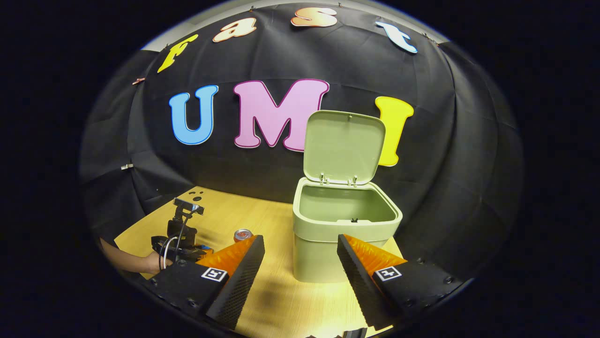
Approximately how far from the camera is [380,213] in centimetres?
29.6

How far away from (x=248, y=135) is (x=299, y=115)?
0.218 m

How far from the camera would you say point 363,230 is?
21.1cm

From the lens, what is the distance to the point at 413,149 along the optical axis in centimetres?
47.6

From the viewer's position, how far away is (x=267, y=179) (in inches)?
26.44

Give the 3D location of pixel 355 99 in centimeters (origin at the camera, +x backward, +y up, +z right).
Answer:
(-43.0, 29.1, 19.0)

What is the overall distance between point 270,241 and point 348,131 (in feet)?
1.592

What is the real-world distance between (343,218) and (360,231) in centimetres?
25.4

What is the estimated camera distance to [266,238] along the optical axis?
51.1cm

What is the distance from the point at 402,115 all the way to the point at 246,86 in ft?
1.939

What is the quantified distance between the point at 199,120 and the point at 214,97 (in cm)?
14.1

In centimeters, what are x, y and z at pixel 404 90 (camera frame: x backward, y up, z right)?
(-36.5, 35.0, 38.5)

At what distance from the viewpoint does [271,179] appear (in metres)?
0.668

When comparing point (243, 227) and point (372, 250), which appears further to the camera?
point (243, 227)

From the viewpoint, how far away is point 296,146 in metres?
0.549

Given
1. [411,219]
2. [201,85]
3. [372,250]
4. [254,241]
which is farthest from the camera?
[411,219]

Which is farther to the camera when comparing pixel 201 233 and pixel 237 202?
pixel 237 202

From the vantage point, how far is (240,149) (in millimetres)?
592

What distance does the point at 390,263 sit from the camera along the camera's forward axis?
7.3 centimetres

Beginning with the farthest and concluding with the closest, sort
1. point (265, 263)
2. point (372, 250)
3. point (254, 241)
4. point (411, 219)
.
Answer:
point (411, 219), point (265, 263), point (254, 241), point (372, 250)

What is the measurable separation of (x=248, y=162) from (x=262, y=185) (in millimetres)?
152

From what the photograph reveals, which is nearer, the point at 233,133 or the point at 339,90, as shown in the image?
the point at 339,90

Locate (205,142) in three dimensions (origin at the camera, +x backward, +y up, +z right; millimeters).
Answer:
(-585, 167, -441)
